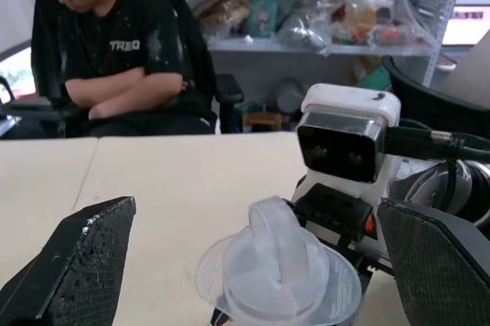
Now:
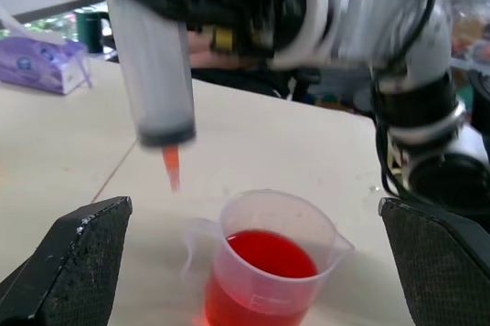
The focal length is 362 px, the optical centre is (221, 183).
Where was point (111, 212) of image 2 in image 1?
on the gripper
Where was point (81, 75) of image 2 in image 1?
out of view
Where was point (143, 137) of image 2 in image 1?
hidden
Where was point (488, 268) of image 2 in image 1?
on the gripper
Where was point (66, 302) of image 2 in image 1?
on the gripper
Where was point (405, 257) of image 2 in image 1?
on the gripper
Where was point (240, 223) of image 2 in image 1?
out of view
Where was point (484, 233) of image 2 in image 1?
on the gripper
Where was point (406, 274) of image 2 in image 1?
on the gripper
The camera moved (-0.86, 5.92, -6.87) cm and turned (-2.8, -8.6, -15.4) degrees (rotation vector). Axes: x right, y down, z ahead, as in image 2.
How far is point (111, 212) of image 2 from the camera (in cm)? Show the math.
In image 1: it moves with the camera, so can't triangulate
Estimated depth ≈ 8.7 cm
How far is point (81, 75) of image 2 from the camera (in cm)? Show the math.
In image 1: out of view, so can't triangulate
Estimated depth ≈ 61.1 cm
